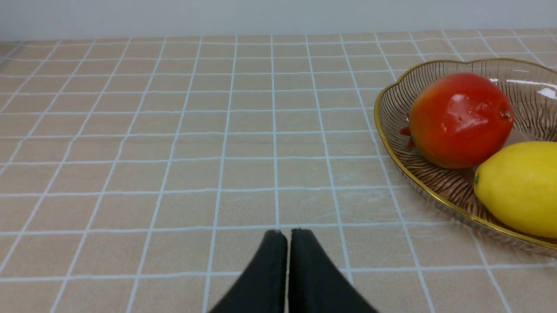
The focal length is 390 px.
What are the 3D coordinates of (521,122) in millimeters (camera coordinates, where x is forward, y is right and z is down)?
(380, 232, -38)

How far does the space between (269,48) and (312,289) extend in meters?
0.48

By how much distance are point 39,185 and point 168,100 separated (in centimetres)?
15.4

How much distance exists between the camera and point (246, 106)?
418 millimetres

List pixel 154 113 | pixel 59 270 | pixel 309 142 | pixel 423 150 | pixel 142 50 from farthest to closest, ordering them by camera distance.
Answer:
pixel 142 50 → pixel 154 113 → pixel 309 142 → pixel 423 150 → pixel 59 270

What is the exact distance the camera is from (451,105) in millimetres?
303

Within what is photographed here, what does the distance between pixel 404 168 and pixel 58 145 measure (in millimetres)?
310

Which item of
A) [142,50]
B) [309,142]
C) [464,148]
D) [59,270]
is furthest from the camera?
[142,50]

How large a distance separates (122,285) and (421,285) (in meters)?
0.20

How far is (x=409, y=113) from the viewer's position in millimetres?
369

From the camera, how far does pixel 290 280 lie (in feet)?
0.34

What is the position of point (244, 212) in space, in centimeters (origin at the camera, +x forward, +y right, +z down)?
(30.7, -2.8, 4.0)

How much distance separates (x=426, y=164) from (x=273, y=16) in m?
0.30

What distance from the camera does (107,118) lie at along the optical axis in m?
0.40

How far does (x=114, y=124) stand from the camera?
39.6 cm

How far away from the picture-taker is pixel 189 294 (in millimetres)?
254

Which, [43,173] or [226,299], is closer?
[226,299]

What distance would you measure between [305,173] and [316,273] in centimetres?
25.3

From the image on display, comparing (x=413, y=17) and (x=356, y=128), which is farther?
(x=413, y=17)

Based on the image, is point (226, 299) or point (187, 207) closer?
point (226, 299)

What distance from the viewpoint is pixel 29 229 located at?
29.4 centimetres

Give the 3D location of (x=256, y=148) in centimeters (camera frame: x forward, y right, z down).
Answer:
(36.7, -2.3, -1.2)

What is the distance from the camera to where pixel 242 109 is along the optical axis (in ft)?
1.36
